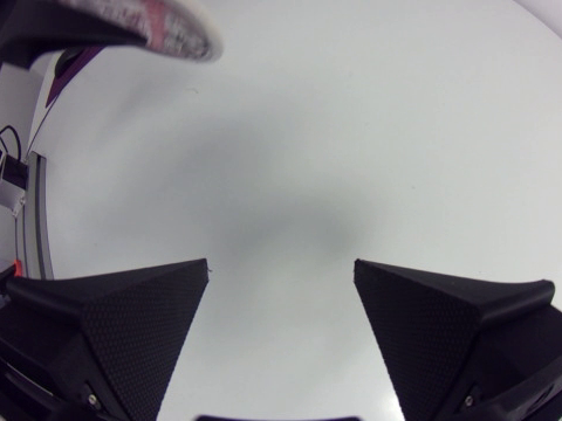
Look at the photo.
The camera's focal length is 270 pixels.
Estimate the distance that separates the spot at column 292, row 186 and the spot at column 327, row 357.
(A) 67 mm
(B) 135 mm
B

Estimate the distance that separates the spot at column 255, row 361 and the spot at column 371, row 188.
(A) 161 mm
(B) 75 mm
A

Estimate the distance that separates the spot at column 220, row 361 and the spot at column 115, row 161.
(A) 25 mm
(B) 259 mm
(C) 119 mm
(D) 54 mm
B

The spot at column 371, row 188 — depth?
(A) 196 mm
(B) 117 mm
A

